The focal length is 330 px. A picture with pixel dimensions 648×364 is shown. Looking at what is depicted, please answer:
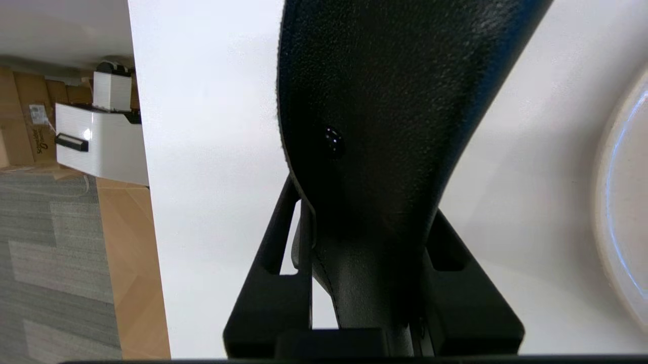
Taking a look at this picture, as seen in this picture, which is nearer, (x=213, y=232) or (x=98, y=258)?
(x=213, y=232)

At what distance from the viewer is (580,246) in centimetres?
18.0

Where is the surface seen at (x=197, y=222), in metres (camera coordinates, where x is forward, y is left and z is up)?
(0.293, 0.118, -0.032)

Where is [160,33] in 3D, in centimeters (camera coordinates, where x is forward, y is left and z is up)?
(28.0, 14.6, 13.3)

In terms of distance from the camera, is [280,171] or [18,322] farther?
[18,322]

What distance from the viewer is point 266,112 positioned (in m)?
0.249

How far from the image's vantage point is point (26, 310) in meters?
1.820

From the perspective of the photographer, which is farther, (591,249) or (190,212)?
(190,212)

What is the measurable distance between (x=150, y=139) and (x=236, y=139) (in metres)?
0.099

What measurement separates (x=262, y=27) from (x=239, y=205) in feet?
0.457

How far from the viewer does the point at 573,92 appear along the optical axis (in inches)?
6.77

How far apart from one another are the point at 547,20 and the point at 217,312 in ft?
1.064

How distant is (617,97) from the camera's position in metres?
0.165

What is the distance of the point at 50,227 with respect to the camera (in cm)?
162.2

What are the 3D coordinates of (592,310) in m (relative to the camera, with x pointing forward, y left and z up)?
(0.182, -0.148, -0.070)

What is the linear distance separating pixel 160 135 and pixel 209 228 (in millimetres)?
97

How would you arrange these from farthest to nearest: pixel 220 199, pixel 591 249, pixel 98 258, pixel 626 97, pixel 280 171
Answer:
pixel 98 258
pixel 220 199
pixel 280 171
pixel 591 249
pixel 626 97

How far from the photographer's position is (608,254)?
169 mm

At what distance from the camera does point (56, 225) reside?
1598 millimetres

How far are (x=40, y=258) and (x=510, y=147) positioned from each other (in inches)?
88.44

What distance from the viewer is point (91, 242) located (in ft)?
4.944

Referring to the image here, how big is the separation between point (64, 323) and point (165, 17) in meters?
2.068

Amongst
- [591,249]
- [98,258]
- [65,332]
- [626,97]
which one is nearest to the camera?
[626,97]
